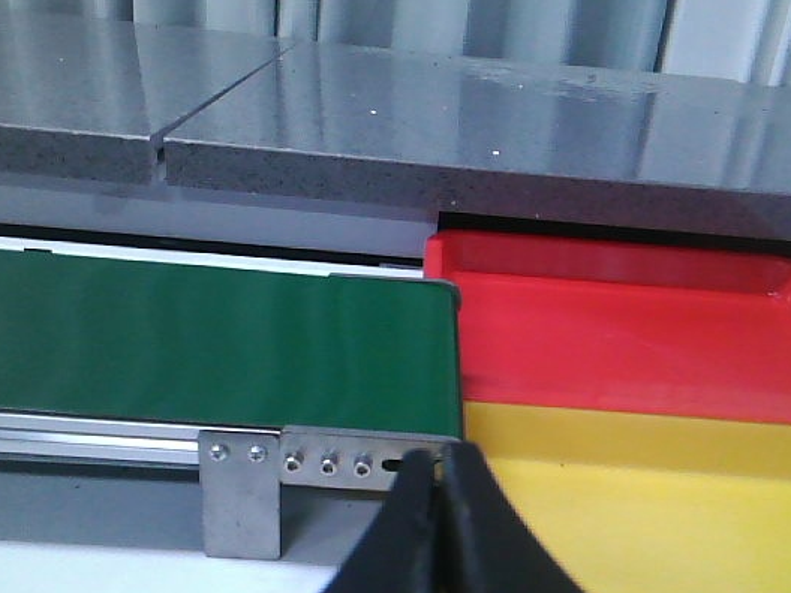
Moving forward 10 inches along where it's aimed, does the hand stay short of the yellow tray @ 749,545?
Nope.

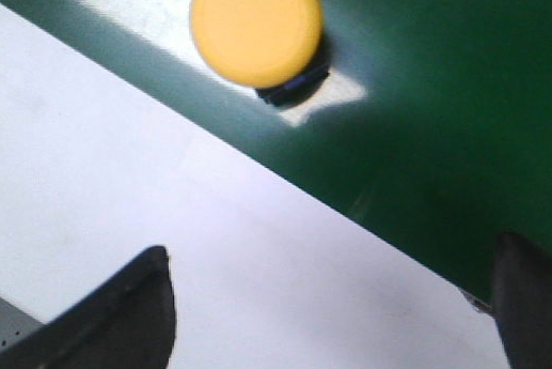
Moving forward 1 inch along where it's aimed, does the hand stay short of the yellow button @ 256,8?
Yep.

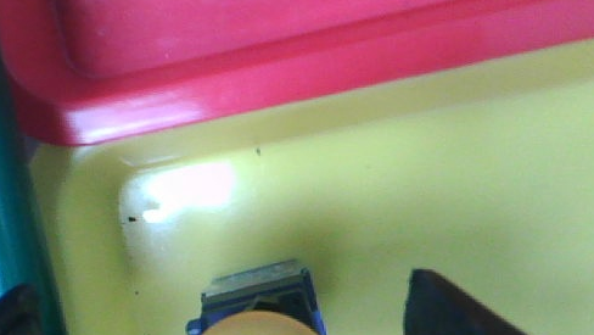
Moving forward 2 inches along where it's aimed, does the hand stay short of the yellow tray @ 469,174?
Yep.

